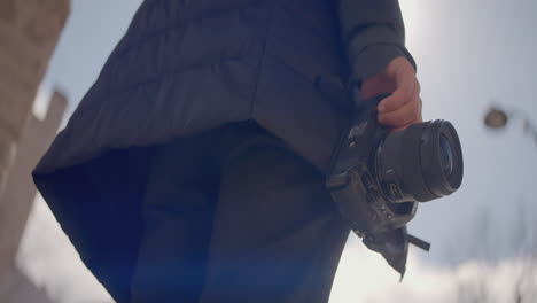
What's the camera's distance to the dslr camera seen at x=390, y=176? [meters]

0.746 m from the camera.

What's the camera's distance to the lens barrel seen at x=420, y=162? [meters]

0.743 m from the camera.

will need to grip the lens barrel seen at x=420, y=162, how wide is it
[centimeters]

8.3 cm

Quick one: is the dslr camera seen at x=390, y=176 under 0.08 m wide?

No.

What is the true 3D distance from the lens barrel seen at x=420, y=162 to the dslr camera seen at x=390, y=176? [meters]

Approximately 0.030 m.

